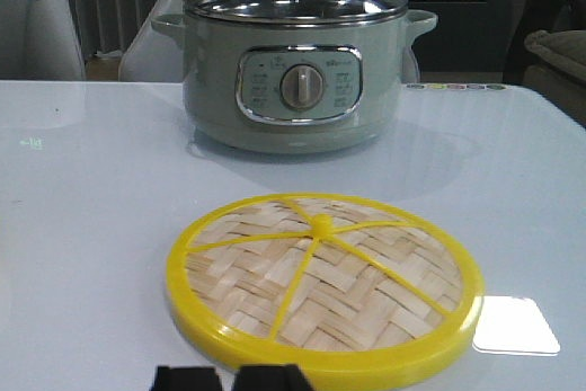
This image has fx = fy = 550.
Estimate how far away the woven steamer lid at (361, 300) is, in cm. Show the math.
Physical span ≈ 21.1 cm
Edge pixels: (172, 248), (473, 331)
Span in the image = √((473 − 172)² + (331 − 248)²) = 312 px
Distance from the camera = focal length × physical span / span in the image = 550 × 21.1 / 312 = 37.2 cm
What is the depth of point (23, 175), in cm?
57.5
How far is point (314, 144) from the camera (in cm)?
56.8
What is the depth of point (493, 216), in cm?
49.4
